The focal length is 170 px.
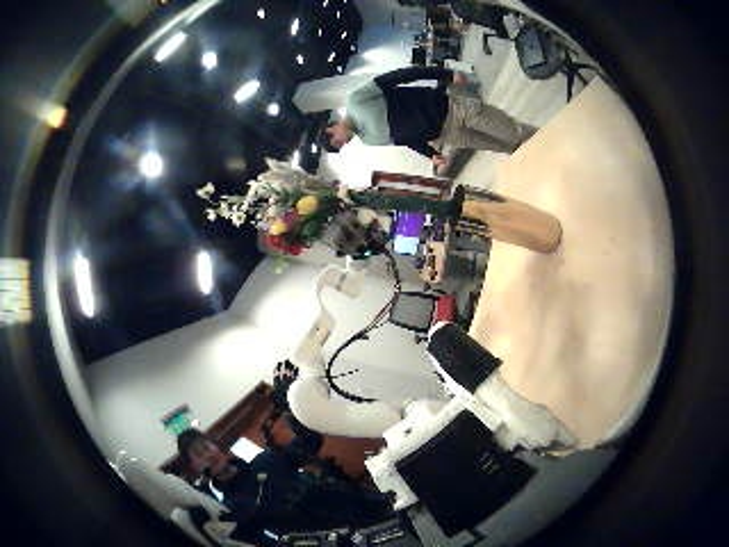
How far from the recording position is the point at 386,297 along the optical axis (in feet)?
8.11

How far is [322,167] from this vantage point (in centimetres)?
413.5

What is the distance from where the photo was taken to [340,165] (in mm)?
3975

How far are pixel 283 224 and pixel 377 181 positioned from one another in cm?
405.2

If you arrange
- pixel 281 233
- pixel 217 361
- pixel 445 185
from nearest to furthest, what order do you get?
pixel 281 233
pixel 217 361
pixel 445 185

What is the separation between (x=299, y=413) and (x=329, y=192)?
54.3 centimetres

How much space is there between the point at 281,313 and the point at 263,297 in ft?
1.65

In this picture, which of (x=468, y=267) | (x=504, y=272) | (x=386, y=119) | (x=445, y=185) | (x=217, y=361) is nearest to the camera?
(x=504, y=272)

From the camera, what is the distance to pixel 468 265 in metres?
2.13

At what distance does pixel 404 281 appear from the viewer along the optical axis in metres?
2.55

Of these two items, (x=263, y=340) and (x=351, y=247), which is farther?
(x=263, y=340)

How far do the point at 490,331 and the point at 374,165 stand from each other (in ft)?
13.90

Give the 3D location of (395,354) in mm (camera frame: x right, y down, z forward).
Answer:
(474, 1108, 2079)

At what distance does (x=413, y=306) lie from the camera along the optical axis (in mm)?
2007

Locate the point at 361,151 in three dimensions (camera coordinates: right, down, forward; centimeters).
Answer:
(5.5, -289.8, 372.7)

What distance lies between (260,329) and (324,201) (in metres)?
2.42

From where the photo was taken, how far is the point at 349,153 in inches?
150.76

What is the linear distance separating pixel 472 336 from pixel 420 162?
4.06 meters

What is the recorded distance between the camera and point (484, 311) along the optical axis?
1.911 ft

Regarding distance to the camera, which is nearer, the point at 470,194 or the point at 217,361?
the point at 470,194

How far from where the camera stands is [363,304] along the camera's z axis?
2.43m

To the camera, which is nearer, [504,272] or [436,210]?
[436,210]

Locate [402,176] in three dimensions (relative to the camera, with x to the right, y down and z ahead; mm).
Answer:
(996, -2137, 3614)
